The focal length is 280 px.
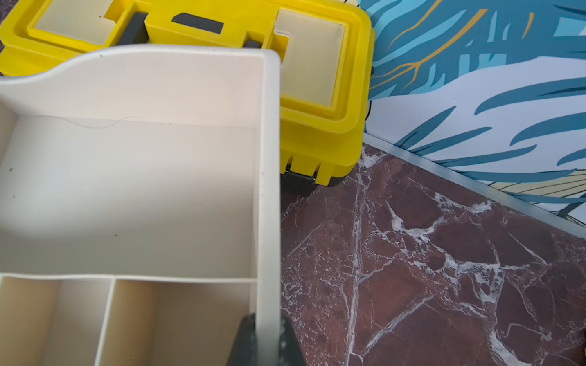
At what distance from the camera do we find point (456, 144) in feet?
1.445

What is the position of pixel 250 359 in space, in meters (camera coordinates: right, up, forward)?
(-0.012, -0.043, 0.074)

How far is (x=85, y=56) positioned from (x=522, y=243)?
1.838 feet

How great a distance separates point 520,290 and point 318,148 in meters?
0.378

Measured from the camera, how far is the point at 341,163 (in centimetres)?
25.3

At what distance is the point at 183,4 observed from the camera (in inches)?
10.17

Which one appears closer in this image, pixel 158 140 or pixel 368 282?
pixel 158 140

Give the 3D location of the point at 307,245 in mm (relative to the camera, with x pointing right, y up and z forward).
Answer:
(18, -79, 389)

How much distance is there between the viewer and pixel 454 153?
0.459 metres

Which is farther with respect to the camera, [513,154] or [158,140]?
[513,154]

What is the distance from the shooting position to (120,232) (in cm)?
13.9

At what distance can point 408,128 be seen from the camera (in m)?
0.445

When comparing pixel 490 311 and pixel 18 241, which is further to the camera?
pixel 490 311

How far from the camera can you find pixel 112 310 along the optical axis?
0.328 feet

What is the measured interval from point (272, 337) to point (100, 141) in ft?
0.469

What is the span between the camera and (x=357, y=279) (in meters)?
0.387

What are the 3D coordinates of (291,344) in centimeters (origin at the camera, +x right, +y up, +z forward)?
(-0.1, -4.3, 8.0)

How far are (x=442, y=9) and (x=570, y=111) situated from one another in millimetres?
186

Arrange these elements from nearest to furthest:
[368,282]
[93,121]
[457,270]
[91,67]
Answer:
[91,67], [93,121], [368,282], [457,270]

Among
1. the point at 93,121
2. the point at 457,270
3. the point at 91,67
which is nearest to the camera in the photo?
the point at 91,67

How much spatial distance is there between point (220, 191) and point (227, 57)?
2.58 inches

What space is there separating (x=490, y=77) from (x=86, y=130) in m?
0.400

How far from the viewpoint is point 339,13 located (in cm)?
28.1
